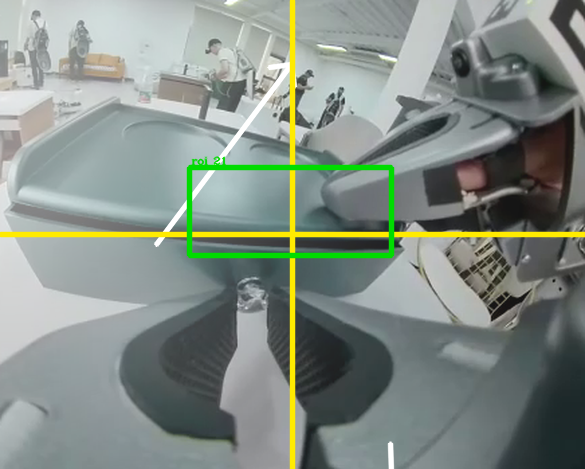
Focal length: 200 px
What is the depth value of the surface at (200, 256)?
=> 9.8 cm
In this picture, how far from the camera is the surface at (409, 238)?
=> 112.3 cm
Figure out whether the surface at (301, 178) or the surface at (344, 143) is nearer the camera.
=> the surface at (301, 178)
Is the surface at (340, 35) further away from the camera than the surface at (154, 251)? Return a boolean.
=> true
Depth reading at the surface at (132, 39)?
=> 256.4 cm
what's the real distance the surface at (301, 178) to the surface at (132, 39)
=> 662.1 cm
